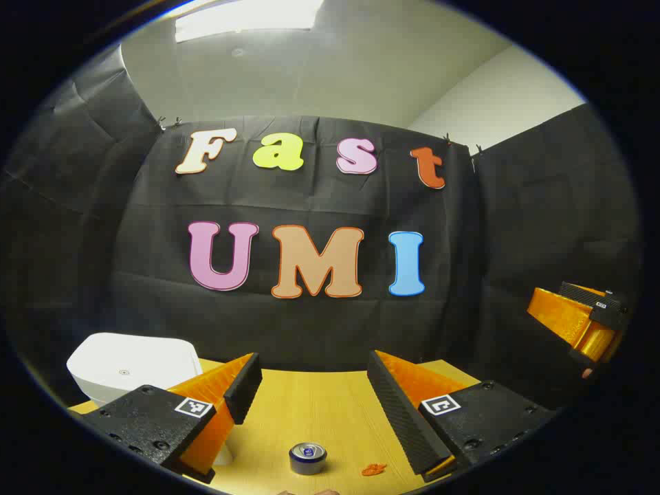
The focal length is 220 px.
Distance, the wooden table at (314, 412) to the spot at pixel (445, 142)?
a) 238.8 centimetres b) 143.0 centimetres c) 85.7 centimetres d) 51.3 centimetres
b
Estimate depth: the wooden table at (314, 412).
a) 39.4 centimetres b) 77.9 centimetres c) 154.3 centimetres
a
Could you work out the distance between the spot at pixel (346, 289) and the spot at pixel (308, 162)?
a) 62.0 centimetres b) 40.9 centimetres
a
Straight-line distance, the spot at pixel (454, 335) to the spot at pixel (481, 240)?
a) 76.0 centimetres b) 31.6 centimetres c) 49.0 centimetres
c
